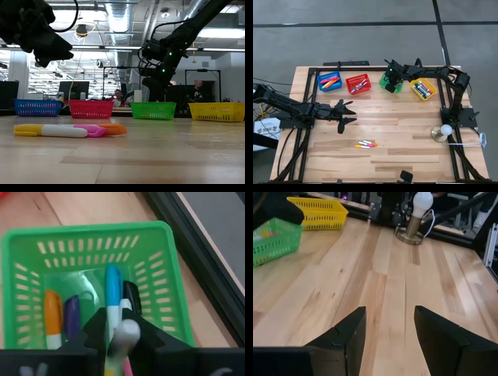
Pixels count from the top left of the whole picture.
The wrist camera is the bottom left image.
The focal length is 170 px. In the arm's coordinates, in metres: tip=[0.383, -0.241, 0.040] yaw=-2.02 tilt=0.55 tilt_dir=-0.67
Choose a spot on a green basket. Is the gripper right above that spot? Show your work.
Green basket: pixel (86, 235)
Spot straight below the gripper: (102, 313)
Gap right in the image ~ -0.018 m
Gap up in the image ~ 0.052 m
Image right, in the arm's axes = (cos(yaw), sin(yaw)) = (cos(-2.02), sin(-2.02)) = (-0.434, -0.901)
Image up, in the arm's axes = (-sin(yaw), cos(yaw)) = (0.901, -0.434)
Move = gap right * image right + gap up * image up = -0.018 * (-0.434, -0.901) + 0.052 * (0.901, -0.434) = (0.055, -0.006) m
New position = tip + move = (0.383, -0.241) + (0.055, -0.006) = (0.438, -0.247) m
Distance to move = sqrt(0.055**2 + (-0.006)**2) = 0.055 m
Lined up (within 0.02 m)? 0.055 >= 0.02, so no
